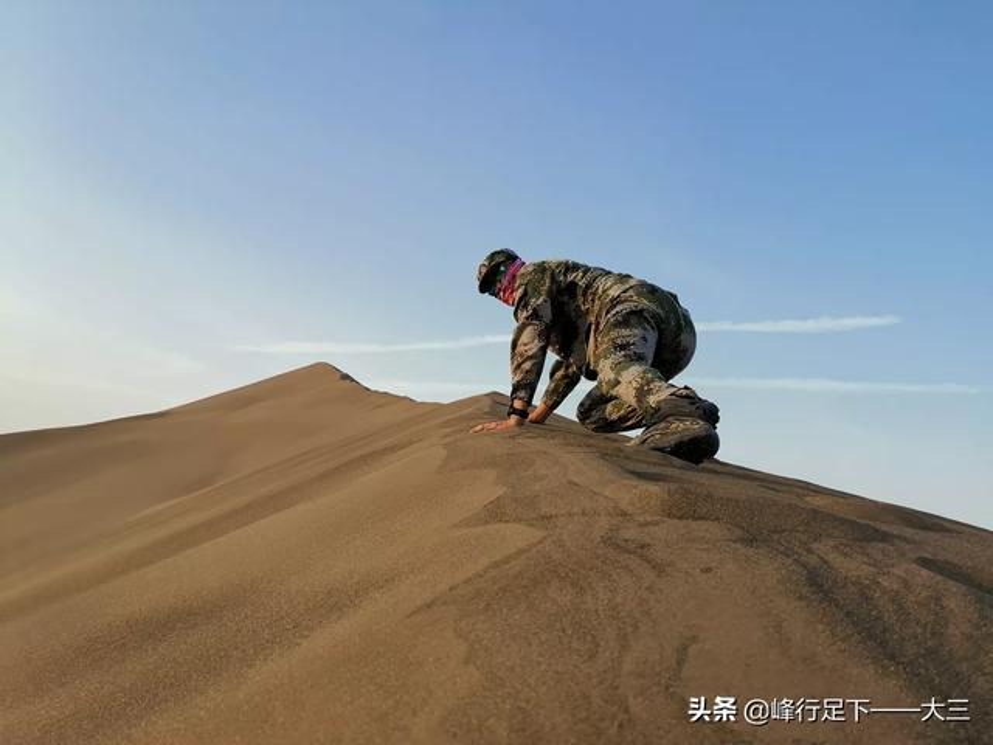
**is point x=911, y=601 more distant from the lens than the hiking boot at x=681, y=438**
No.

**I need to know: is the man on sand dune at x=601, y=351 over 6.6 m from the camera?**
No.

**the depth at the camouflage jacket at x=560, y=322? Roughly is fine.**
445 cm.

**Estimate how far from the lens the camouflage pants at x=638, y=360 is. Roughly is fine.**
401 cm.

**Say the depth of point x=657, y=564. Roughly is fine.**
262 cm.

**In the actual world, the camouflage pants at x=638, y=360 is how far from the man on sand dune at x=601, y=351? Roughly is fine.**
14 cm.

